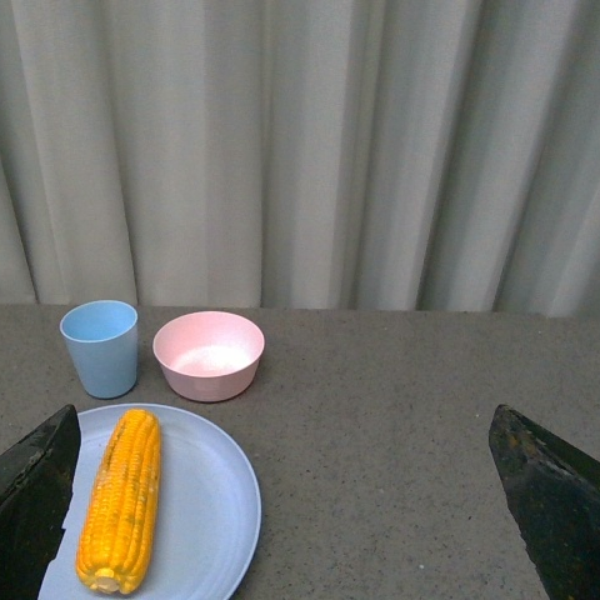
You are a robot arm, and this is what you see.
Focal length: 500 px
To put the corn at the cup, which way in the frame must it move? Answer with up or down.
Up.
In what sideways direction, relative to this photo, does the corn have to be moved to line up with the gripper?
Right.
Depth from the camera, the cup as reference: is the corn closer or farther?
Closer.
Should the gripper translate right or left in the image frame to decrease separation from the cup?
Left.
